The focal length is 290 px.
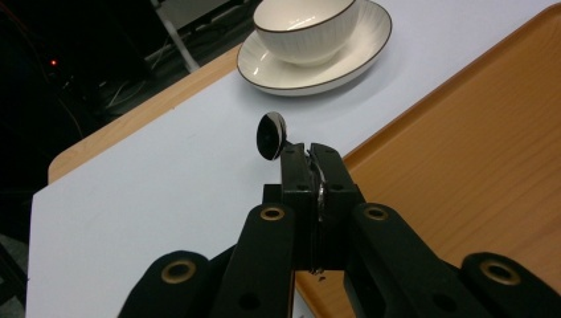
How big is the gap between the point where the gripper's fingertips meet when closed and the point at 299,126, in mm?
190

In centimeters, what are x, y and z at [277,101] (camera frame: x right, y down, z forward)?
(-0.4, -6.7, 33.4)

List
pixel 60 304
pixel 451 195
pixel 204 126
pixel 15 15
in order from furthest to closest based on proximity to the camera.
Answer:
pixel 15 15 → pixel 204 126 → pixel 60 304 → pixel 451 195

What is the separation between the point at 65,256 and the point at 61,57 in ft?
5.593

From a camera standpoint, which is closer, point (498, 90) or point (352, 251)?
point (352, 251)

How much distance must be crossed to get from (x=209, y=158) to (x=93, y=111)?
1464 mm

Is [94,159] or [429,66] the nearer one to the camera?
[429,66]

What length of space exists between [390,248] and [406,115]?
216 millimetres

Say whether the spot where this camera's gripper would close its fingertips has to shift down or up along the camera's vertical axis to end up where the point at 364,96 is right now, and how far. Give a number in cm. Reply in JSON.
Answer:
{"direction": "up", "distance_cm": 7.3}

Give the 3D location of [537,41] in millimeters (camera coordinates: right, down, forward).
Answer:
(246, -112, 273)

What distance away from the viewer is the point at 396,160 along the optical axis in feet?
0.778

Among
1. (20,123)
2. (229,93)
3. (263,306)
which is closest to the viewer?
(263,306)

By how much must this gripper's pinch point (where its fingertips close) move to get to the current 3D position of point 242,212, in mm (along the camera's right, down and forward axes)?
(-43, 39, 139)

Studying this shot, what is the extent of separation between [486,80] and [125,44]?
1.611 m

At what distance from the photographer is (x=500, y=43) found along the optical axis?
0.272 metres

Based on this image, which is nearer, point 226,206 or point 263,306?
point 263,306

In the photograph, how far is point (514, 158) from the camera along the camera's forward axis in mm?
211

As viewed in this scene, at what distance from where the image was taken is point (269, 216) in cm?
7.7

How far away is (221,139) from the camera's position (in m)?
0.319

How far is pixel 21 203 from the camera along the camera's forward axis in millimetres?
1107

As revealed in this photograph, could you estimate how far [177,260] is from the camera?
0.060 metres

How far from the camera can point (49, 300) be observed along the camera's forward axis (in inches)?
9.97

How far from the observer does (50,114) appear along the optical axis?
114.2 centimetres

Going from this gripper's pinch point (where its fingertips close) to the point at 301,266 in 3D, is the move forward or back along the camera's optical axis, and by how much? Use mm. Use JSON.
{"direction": "back", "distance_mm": 28}

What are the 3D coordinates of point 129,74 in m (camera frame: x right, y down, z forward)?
(-0.872, -0.485, 1.642)

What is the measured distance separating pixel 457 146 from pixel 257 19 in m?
0.238

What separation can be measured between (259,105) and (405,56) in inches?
6.80
